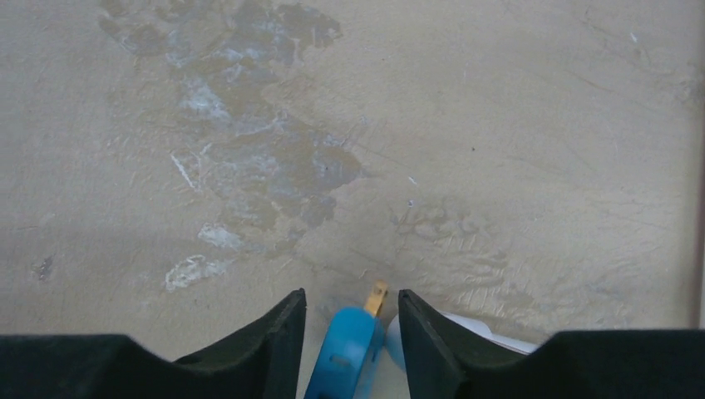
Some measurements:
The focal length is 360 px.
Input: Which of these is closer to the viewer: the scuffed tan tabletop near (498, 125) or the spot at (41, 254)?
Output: the spot at (41, 254)
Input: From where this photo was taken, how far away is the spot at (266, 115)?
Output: roughly 18.9 centimetres
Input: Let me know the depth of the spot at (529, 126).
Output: roughly 22.2 centimetres
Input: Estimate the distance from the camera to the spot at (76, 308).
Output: roughly 16.6 centimetres
